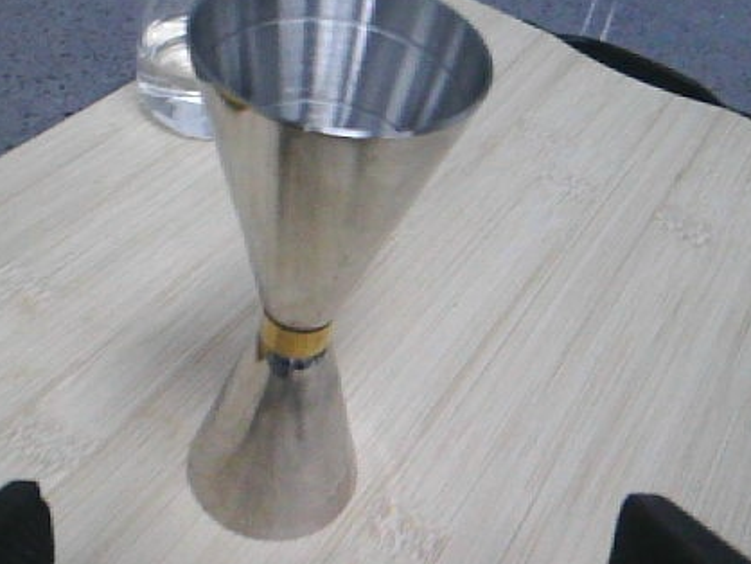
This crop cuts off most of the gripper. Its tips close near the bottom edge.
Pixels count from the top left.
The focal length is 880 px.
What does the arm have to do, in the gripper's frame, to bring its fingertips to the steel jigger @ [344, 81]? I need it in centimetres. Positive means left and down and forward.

[-0.2, -5.3, 6.1]

